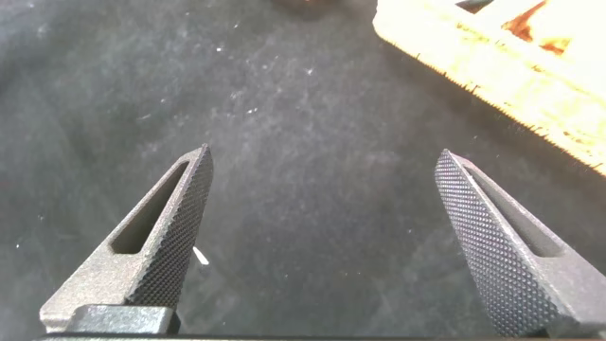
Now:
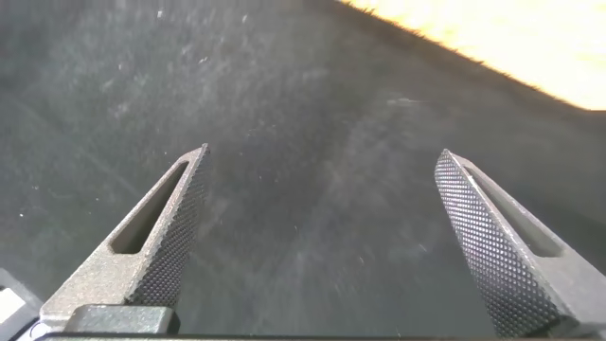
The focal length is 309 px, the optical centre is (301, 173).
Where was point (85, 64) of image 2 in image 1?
[130, 91]
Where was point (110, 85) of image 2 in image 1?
[147, 119]
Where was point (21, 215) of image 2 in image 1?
[17, 246]
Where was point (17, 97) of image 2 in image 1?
[57, 112]
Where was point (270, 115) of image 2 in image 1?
[316, 197]
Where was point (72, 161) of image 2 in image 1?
[85, 197]
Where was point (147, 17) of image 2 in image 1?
[205, 50]
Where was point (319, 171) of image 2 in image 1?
[364, 292]
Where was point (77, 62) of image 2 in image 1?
[122, 86]
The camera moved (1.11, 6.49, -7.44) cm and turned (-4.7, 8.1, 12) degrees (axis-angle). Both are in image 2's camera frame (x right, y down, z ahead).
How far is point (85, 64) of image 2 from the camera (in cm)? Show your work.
In image 1: (130, 91)
Lens distortion: small
With the camera's turn undone = (130, 91) rotated by (4.7, -8.1, -12) degrees = (45, 101)
Disparity in x = 45 − 85 = -40 px
Pixels from centre = 45 − 301 = -256 px
Depth = (focal length × move right − pixels from centre × move ahead) / disparity = (309 × 1.11 − (-256) × (-7.44)) / (-40) = (342.99 − 1904.64) / (-40) = -1561.65 / (-40) = 39.0 cm
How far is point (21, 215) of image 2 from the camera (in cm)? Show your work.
In image 1: (17, 246)
Lens distortion: small
With the camera's turn undone = (17, 246) rotated by (4.7, -8.1, -12) degrees = (-43, 298)
Disparity in y = 298 − 215 = 83 px
Pixels from centre = 298 − 173 = 125 px
Depth = (focal length × move down − pixels from centre × move ahead) / disparity = (309 × 6.49 − 125 × (-7.44)) / 83 = (2005.41 − (-930)) / 83 = 2935.41 / 83 = 35.4 cm
